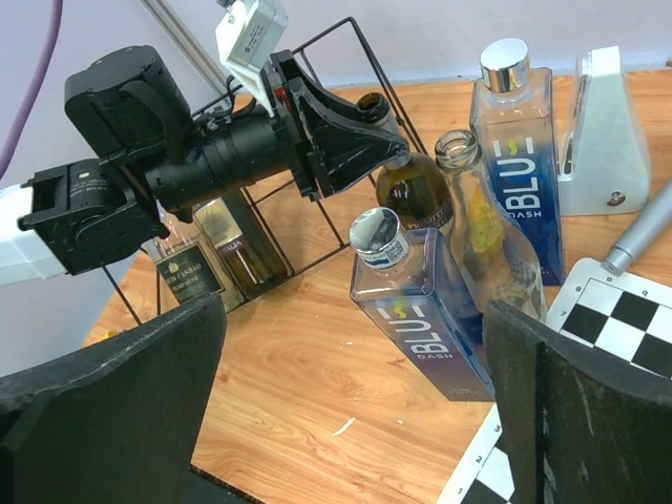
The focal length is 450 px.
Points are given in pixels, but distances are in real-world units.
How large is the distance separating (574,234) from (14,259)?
56.4 centimetres

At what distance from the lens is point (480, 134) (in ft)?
1.12

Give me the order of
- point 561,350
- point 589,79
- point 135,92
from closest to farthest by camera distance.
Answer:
1. point 561,350
2. point 135,92
3. point 589,79

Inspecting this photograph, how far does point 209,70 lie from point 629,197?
0.90 meters

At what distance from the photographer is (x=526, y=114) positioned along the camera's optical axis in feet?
1.05

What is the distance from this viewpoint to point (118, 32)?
2.887 ft

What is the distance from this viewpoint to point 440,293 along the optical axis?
0.29 m

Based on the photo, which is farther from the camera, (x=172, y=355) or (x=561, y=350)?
(x=172, y=355)

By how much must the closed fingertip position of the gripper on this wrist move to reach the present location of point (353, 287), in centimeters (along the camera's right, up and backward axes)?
(0.7, -0.6, -15.4)

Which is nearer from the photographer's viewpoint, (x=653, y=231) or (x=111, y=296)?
(x=653, y=231)

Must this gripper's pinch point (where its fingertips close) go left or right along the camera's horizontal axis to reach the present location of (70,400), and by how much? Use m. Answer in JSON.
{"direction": "left", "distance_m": 0.049}

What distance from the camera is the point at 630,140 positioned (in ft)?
1.45

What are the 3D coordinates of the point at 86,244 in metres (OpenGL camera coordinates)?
(-0.182, 0.006, -0.343)

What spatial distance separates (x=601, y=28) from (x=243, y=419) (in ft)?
2.45

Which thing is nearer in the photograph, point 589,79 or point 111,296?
point 589,79

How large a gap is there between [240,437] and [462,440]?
29.0cm

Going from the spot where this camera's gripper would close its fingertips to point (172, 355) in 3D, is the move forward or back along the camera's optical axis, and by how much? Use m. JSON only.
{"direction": "back", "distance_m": 0.036}

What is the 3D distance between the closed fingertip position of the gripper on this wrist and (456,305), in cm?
19.5

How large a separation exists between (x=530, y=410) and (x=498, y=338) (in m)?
0.03

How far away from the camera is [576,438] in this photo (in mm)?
76

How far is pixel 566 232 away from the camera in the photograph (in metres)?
0.54

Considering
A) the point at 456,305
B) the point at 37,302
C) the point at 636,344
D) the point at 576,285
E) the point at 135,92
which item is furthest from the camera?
the point at 37,302

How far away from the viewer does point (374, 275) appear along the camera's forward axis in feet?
0.97

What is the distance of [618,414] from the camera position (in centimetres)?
6.3

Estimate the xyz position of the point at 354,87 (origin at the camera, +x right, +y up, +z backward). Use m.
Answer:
(0.038, 0.325, -0.887)

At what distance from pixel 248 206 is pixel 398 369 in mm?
310

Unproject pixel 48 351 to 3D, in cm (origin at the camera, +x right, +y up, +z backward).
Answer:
(-51.9, -18.0, -85.4)
